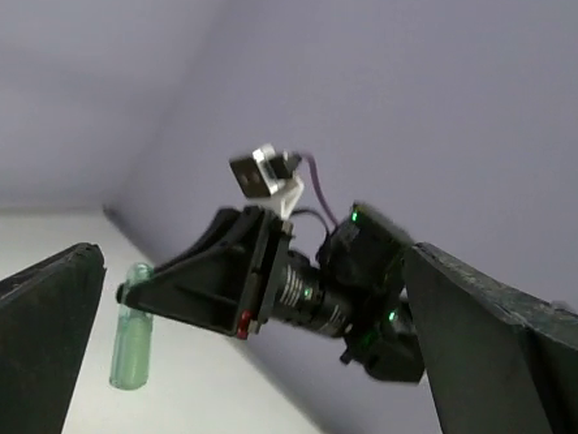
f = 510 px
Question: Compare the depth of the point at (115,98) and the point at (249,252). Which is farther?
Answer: point at (115,98)

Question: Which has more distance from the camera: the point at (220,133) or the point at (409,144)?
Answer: point at (220,133)

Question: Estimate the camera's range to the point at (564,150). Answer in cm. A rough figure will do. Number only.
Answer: 77

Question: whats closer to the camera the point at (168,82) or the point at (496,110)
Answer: point at (496,110)

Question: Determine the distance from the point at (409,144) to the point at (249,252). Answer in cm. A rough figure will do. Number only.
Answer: 56

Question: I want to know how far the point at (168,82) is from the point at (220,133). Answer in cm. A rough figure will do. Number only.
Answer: 16

